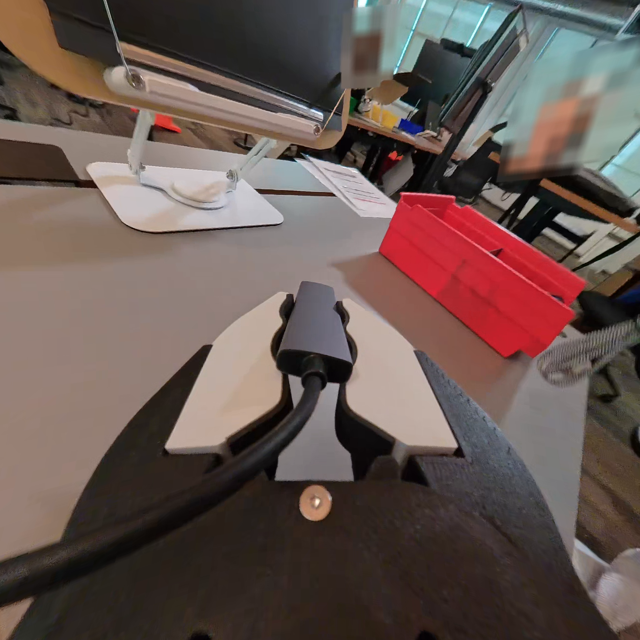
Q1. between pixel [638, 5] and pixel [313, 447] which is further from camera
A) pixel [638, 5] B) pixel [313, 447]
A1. A) pixel [638, 5]

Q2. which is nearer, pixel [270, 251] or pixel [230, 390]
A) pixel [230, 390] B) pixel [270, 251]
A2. A) pixel [230, 390]

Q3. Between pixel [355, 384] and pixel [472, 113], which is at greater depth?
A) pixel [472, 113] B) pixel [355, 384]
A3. A) pixel [472, 113]

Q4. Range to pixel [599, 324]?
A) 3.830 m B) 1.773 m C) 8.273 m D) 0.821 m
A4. B) 1.773 m

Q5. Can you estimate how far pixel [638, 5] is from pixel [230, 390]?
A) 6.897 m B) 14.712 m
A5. A) 6.897 m

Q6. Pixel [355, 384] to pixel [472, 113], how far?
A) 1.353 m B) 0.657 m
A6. A) 1.353 m

